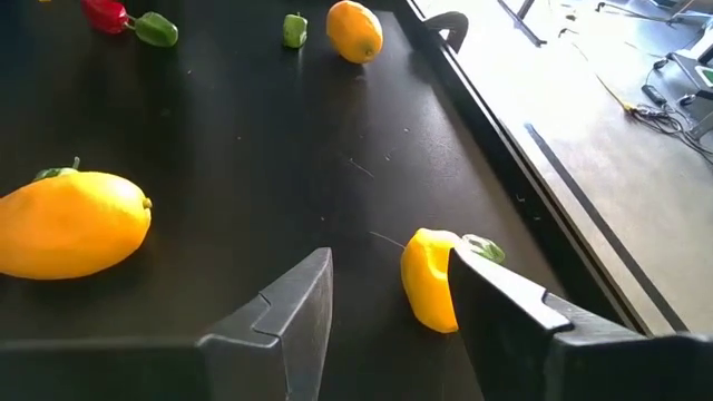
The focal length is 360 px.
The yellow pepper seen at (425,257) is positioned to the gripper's right.
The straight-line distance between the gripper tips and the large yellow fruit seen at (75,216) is one hundred seventy-seven millimetres.
